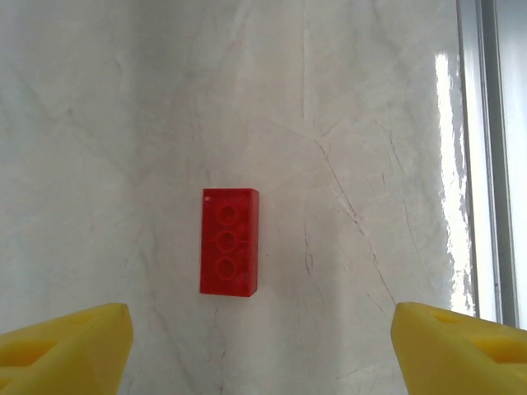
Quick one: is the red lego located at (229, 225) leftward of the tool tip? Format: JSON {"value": true}
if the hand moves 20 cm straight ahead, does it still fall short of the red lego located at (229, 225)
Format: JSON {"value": false}
